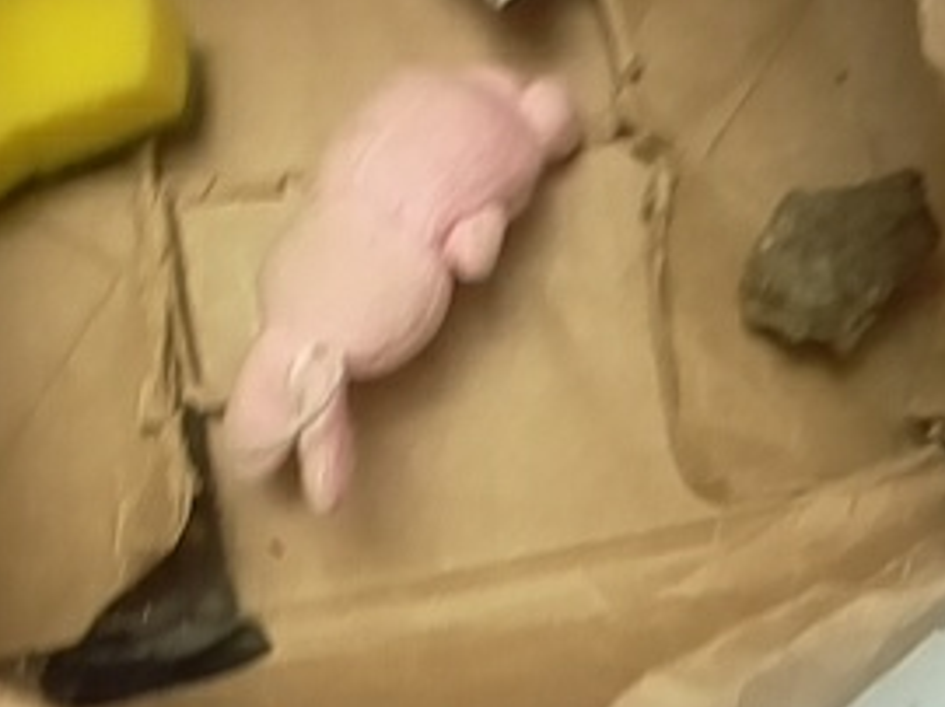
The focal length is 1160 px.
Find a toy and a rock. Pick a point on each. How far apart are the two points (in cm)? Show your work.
Toy: at (428, 173), depth ≈ 21.8 cm
Rock: at (841, 250), depth ≈ 23.1 cm
Offset in the image plane ≈ 8.5 cm
Depth offset = 23.1 - 21.8 = 1.3 cm
Total distance = √(offset in the image plane² + depth offset²) = √(8.5² + 1.3²) = 8.6 cm
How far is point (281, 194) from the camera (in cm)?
26.0
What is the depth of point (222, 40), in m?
0.262
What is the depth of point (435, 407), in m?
0.256
